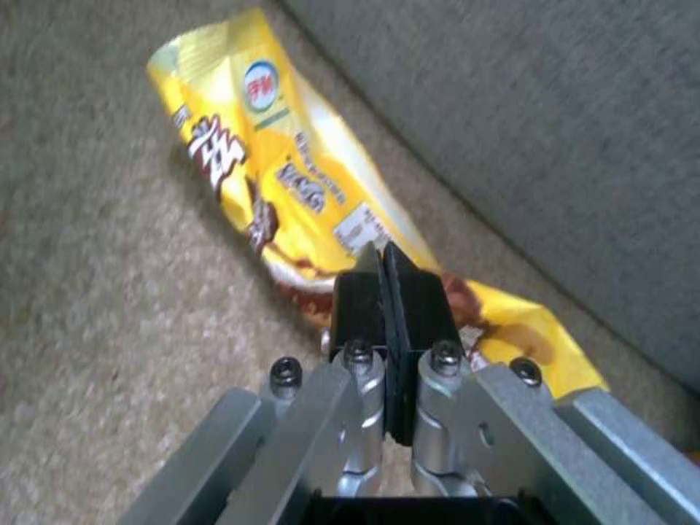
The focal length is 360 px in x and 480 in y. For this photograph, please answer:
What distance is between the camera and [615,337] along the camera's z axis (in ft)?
0.637
